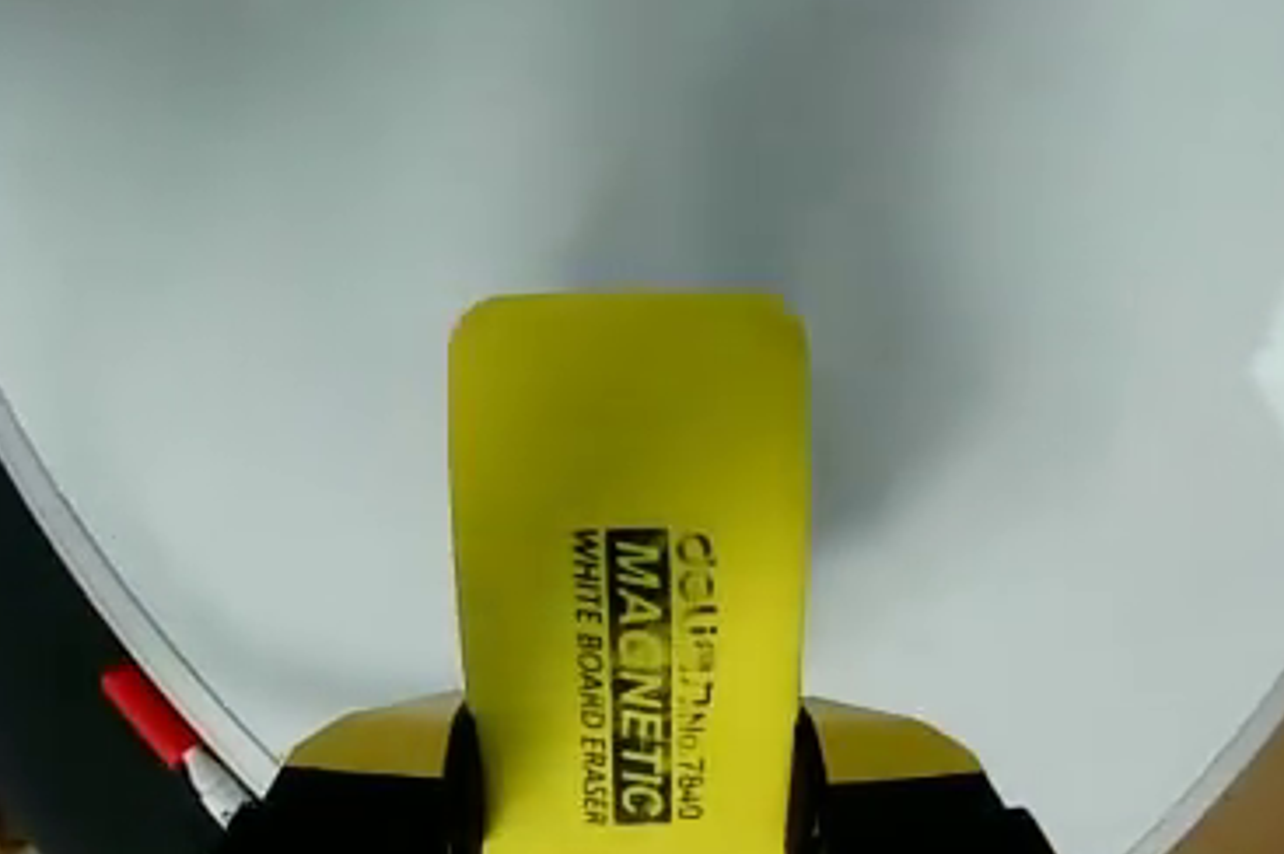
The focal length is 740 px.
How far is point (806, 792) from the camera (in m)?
0.083
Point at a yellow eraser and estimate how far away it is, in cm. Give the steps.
Position in the image: (628, 425)
Opposite edges: (463, 631), (799, 631)
Span in the image = 799 - 463 = 336 px
Actual span ≈ 4.3 cm
Distance = focal length * actual span / span in the image = 740 * 4.3 / 336 = 9.5 cm
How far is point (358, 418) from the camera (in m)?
0.174
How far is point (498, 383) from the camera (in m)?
0.092
